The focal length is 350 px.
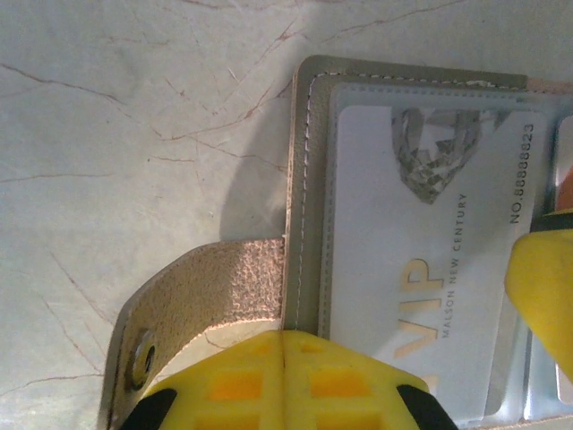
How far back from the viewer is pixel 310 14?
0.077 meters

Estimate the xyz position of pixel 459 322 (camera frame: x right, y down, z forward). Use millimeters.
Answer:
(47, 28, 91)

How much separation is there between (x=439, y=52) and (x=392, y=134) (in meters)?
0.025

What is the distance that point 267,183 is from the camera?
8.4cm

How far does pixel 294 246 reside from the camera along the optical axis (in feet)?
0.278

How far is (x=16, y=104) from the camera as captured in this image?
72 mm

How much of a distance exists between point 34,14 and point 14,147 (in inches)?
1.06

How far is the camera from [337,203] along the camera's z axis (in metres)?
0.081

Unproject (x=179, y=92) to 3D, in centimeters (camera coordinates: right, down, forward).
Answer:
(-2.2, -2.7, 7.6)

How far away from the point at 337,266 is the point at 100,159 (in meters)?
0.059

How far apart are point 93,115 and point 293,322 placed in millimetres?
66

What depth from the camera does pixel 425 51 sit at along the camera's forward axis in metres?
0.083

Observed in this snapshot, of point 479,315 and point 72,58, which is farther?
point 479,315

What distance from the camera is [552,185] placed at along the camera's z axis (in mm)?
89

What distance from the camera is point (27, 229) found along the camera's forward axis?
78mm

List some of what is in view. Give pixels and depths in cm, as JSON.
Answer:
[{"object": "whitish credit card", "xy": [394, 251], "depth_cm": 8.4}]
